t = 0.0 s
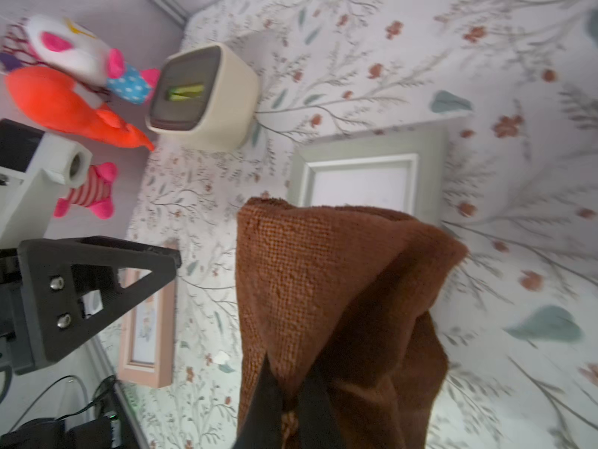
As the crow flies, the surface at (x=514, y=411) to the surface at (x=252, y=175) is 31.6 centimeters.
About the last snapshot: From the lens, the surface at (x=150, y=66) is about 58.1 centimeters away.
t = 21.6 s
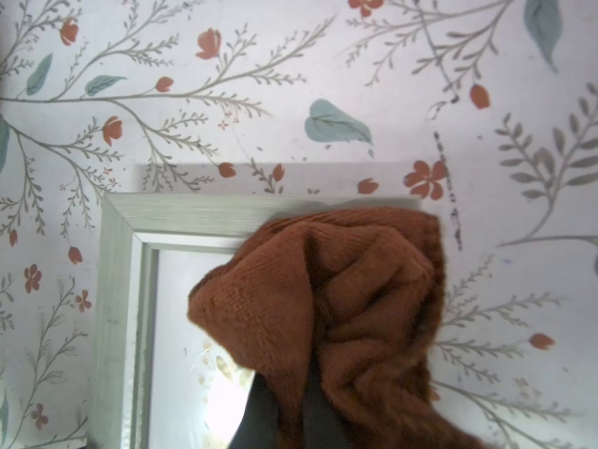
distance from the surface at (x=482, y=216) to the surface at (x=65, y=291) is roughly 22.8 centimeters
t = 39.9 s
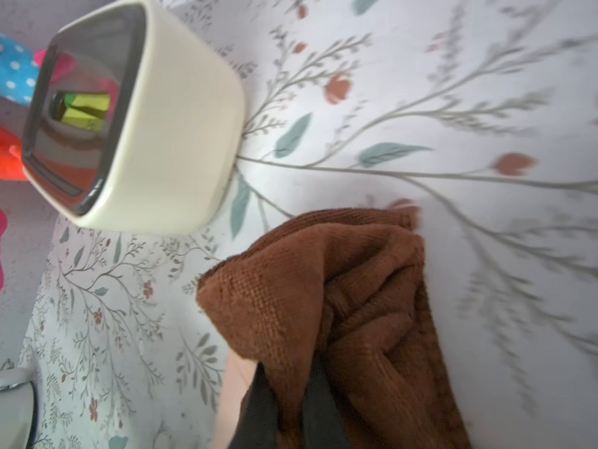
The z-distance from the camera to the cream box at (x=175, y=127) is 12.4 centimeters.
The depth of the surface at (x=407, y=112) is 11.8 centimeters.
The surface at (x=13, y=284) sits 34.3 centimeters from the camera.
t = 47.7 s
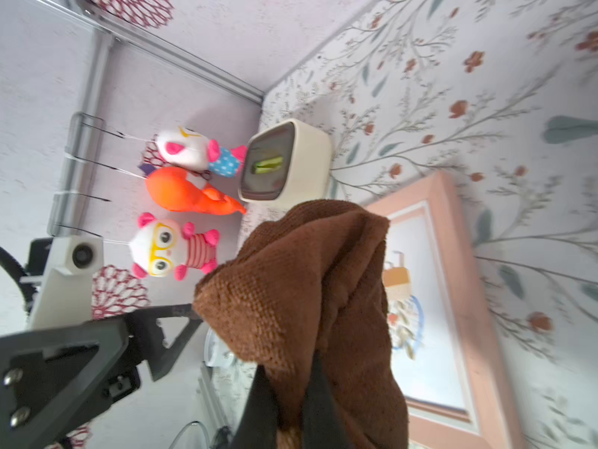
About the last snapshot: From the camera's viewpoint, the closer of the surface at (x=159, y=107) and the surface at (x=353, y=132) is the surface at (x=353, y=132).
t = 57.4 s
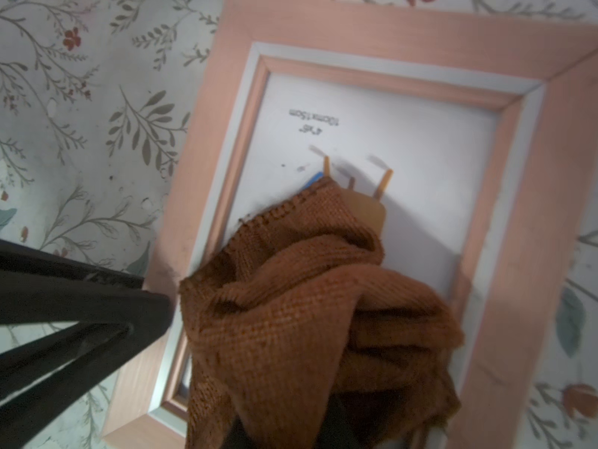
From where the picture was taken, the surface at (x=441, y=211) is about 10.5 centimeters away.
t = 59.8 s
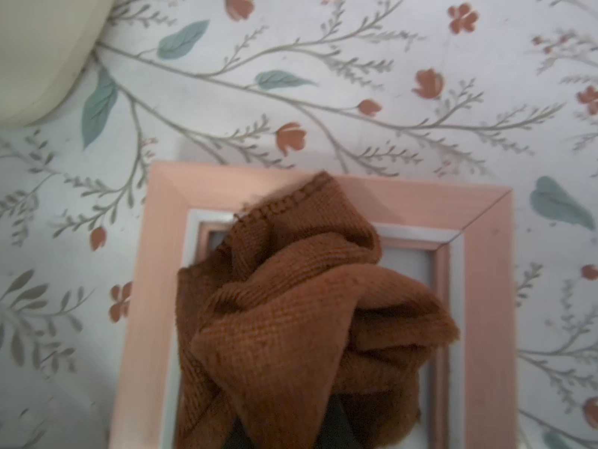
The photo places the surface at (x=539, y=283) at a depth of 12.0 centimeters.
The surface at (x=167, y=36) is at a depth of 12.9 centimeters.
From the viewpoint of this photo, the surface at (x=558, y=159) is 12.7 centimeters away.
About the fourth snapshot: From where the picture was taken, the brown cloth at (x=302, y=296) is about 7.8 centimeters away.
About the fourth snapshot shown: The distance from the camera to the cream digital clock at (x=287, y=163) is 34.1 centimeters.
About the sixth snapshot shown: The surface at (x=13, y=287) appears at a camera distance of 11.3 centimeters.
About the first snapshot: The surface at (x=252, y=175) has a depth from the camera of 34.0 centimeters.
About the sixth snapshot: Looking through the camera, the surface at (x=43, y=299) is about 11.3 centimeters away.
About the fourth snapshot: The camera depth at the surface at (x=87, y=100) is 51.3 centimeters.
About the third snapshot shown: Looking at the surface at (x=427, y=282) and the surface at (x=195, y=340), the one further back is the surface at (x=195, y=340).
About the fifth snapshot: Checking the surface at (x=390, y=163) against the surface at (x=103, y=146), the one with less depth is the surface at (x=390, y=163).
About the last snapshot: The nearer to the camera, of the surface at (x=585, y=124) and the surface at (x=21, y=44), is the surface at (x=21, y=44).
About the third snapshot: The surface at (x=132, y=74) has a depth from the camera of 11.0 centimeters.
